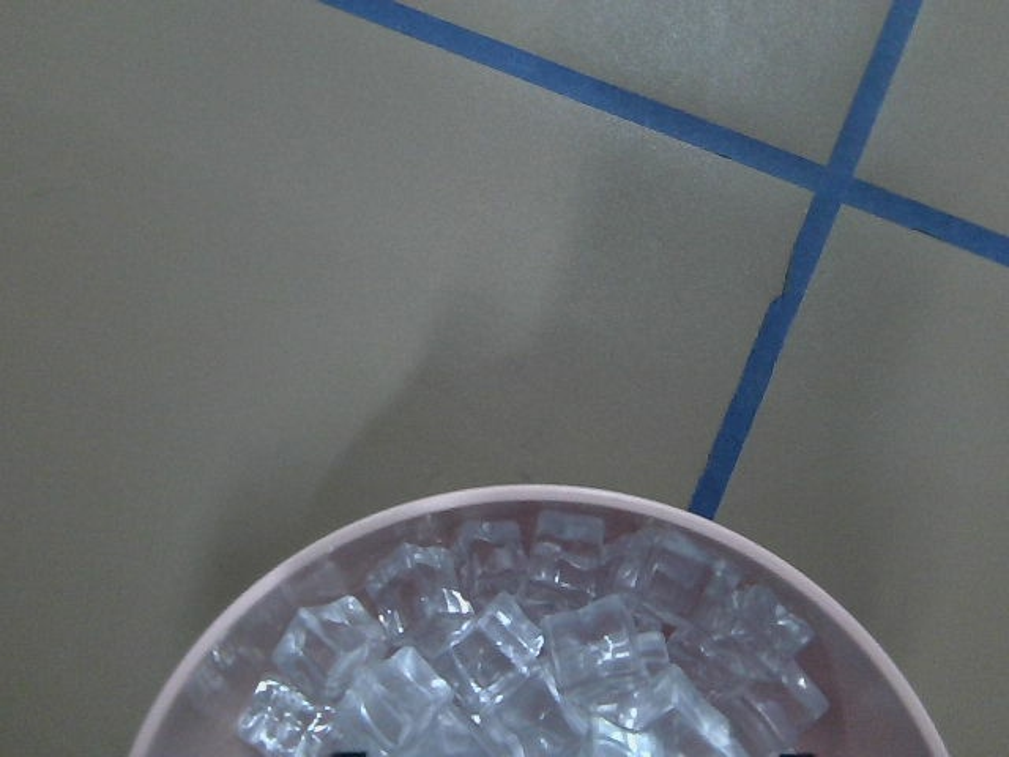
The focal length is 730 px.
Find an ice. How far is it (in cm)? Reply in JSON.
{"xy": [331, 639], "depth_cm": 21.1}
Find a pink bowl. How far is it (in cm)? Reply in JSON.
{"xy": [877, 716], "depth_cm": 17.7}
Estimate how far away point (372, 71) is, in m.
0.268
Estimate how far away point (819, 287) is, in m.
0.260
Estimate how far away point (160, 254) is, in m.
0.269
